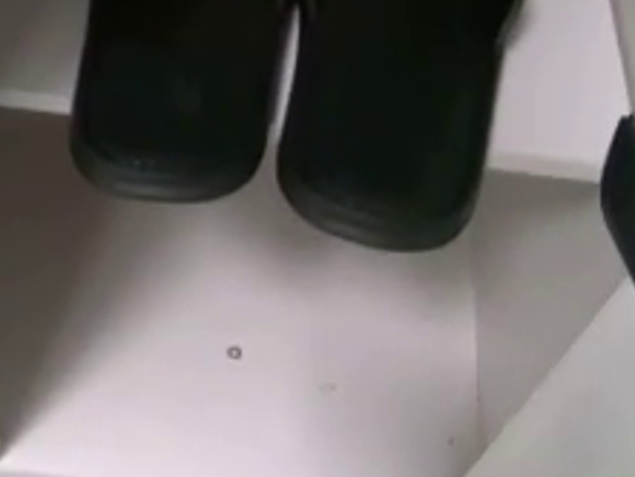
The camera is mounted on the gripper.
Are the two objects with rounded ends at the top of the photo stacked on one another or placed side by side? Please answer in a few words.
Placed side by side
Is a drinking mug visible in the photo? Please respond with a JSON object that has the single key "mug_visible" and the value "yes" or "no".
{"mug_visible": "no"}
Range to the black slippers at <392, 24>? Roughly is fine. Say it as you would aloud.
thirteen inches
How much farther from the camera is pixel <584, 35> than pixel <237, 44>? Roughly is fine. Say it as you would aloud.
two inches
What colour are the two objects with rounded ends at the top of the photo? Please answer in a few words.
Black
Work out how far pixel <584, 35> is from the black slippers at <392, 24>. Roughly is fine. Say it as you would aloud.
four inches
